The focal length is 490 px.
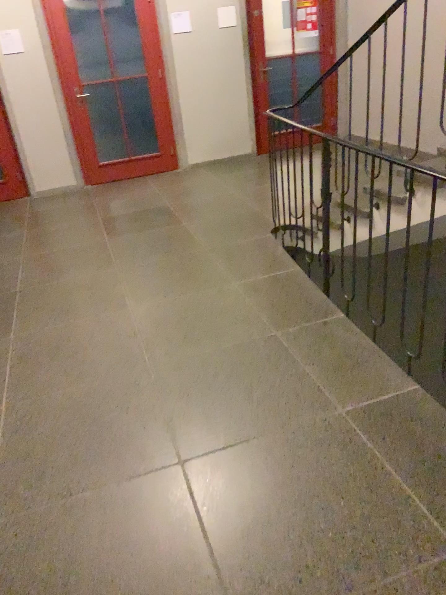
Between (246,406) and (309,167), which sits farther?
(309,167)

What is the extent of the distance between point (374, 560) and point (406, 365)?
3.11ft

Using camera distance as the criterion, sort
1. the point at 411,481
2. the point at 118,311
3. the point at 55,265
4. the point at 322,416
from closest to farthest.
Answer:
the point at 411,481
the point at 322,416
the point at 118,311
the point at 55,265

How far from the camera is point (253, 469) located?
71.2 inches

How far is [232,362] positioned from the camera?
243 cm

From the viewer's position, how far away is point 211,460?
1870 millimetres

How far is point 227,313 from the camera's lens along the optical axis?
112 inches

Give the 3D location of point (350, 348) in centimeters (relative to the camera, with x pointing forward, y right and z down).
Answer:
(241, 63, 28)

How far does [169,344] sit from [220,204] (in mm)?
2431

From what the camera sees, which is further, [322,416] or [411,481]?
[322,416]

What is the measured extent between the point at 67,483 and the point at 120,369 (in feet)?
2.34

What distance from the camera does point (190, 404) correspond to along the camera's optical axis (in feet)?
7.15

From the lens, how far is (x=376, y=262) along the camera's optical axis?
91.5 inches

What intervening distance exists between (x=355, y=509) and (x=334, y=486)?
111 millimetres

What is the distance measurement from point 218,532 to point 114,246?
2821 millimetres

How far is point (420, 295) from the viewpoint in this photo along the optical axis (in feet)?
6.81

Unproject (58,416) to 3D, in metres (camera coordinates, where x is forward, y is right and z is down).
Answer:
(2.20, -0.73, 0.56)

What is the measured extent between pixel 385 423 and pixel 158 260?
7.15 ft

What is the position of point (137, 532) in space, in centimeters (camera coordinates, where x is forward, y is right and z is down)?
(163, -28, 80)

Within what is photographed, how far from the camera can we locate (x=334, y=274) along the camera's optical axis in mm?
2748

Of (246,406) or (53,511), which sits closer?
(53,511)

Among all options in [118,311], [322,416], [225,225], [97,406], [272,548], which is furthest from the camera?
[225,225]

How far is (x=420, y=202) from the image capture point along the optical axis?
2.19 m
